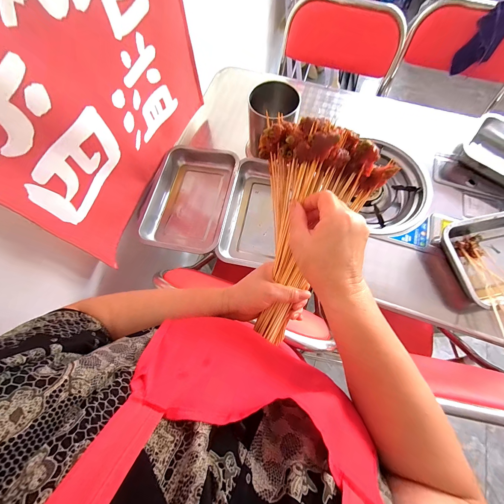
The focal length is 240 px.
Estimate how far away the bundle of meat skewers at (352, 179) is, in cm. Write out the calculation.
Edge pixels: (379, 149), (255, 330)
Actual span ≈ 29.1 cm
Span in the image = sqrt((379 - 255)^2 + (330 - 149)^2) = 219 px
Depth = focal length * actual span / span in the image = 240 * 29.1 / 219 = 31.9 cm
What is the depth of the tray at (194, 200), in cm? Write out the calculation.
Edge pixels: (199, 149), (173, 250)
Actual span ≈ 29.8 cm
Span in the image = sqrt((199 - 173)^2 + (250 - 149)^2) = 104 px
Depth = focal length * actual span / span in the image = 240 * 29.8 / 104 = 68.8 cm
